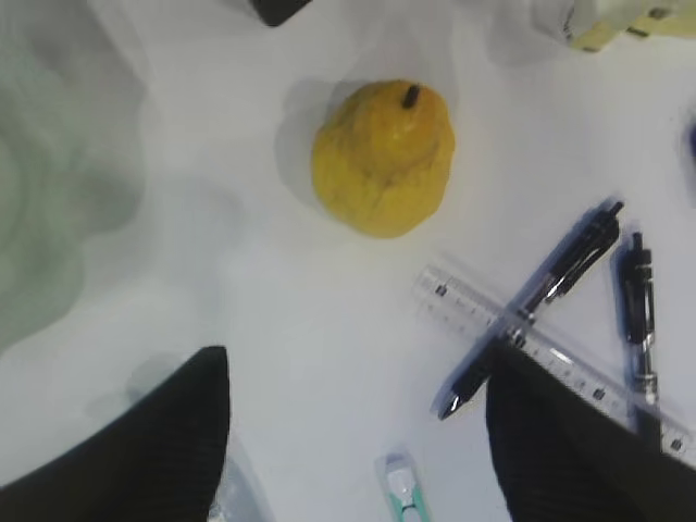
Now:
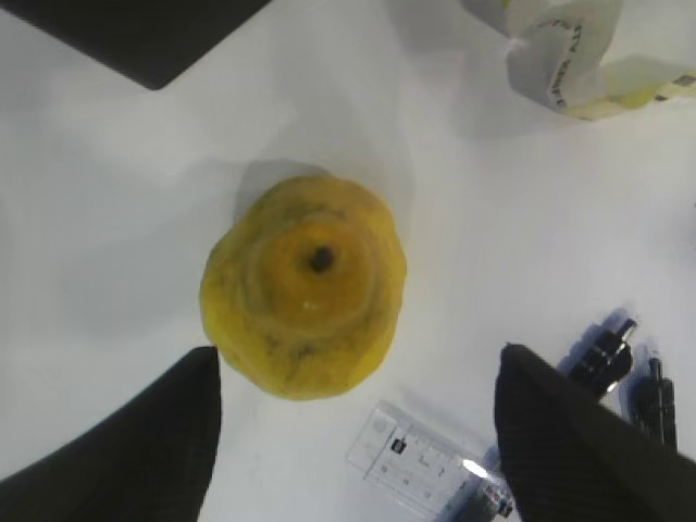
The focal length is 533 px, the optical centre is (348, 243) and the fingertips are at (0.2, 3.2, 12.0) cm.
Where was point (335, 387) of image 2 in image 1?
[404, 220]
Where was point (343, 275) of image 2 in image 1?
[422, 112]
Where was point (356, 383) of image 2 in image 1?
[417, 222]
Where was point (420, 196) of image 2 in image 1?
[462, 106]
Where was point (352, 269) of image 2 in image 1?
[429, 107]
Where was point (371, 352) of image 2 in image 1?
[429, 196]
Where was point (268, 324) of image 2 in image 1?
[365, 157]
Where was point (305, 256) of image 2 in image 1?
[398, 98]
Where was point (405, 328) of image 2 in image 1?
[449, 204]
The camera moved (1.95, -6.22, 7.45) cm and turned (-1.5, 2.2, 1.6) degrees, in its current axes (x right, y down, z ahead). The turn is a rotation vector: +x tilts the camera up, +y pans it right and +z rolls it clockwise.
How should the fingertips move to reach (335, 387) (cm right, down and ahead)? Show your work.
Match in image 1: (404, 220)
Lens distortion: small
With the camera's turn undone = (404, 220) rotated by (1.5, -2.2, -1.6) degrees = (383, 205)
Shift in y = 205 − 387 = -182 px
Pixels from centre = 205 − 243 = -38 px
Depth = (focal length × move down − pixels from centre × move ahead) ÷ shift = (533 × (-6.22) − (-38) × 7.45) ÷ (-182) = (-3315.26 − (-283.1)) ÷ (-182) = -3032.16 ÷ (-182) = 16.7 cm
Right of the camera = (x − centre x) × depth ÷ focal length = (335 − 348) × 16.7 ÷ 533 = -0.4 cm
Down from the camera = (y − centre y) × depth ÷ focal length = (387 − 243) × 16.7 ÷ 533 = 4.5 cm
From the fingertips = (right, down, depth) − fingertips = (-0.4, 4.5, 16.7) − (0.2, 3.2, 12.0) = (-0.6, 1.3, 4.7) cm
Between the fingers? no
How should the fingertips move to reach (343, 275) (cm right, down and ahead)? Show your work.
Match in image 1: (422, 112)
Lens distortion: small
With the camera's turn undone = (422, 112) rotated by (1.5, -2.2, -1.6) degrees = (398, 96)
Shift in y = 96 − 275 = -179 px
Pixels from centre = 96 − 243 = -147 px
Depth = (focal length × move down − pixels from centre × move ahead) ÷ shift = (533 × (-6.22) − (-147) × 7.45) ÷ (-179) = (-3315.26 − (-1095.15)) ÷ (-179) = -2220.11 ÷ (-179) = 12.4 cm
Right of the camera = (x − centre x) × depth ÷ focal length = (343 − 348) × 12.4 ÷ 533 = -0.1 cm
Down from the camera = (y − centre y) × depth ÷ focal length = (275 − 243) × 12.4 ÷ 533 = 0.7 cm
From the fingertips = (right, down, depth) − fingertips = (-0.1, 0.7, 12.4) − (0.2, 3.2, 12.0) = (-0.3, -2.5, 0.4) cm
Between the fingers? no
